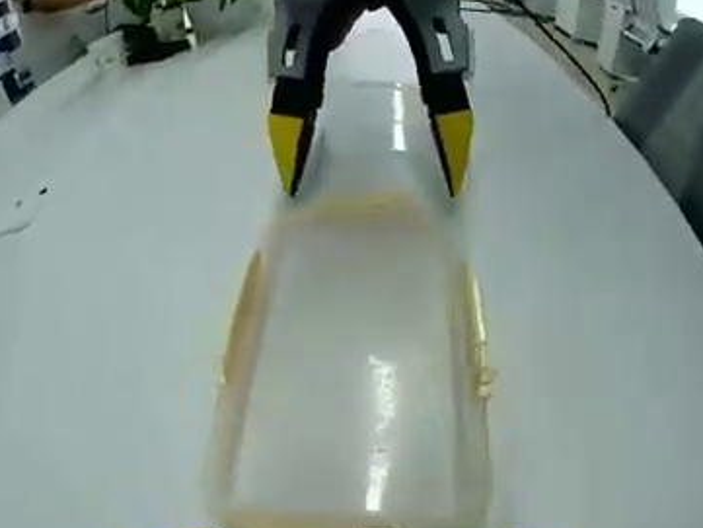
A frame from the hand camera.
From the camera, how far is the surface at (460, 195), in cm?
26.1 cm
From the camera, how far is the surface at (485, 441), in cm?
14.8 cm
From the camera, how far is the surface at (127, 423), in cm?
16.0 cm
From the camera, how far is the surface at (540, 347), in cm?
17.8 cm
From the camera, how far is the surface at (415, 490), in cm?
13.6 cm
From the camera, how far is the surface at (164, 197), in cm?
28.3 cm
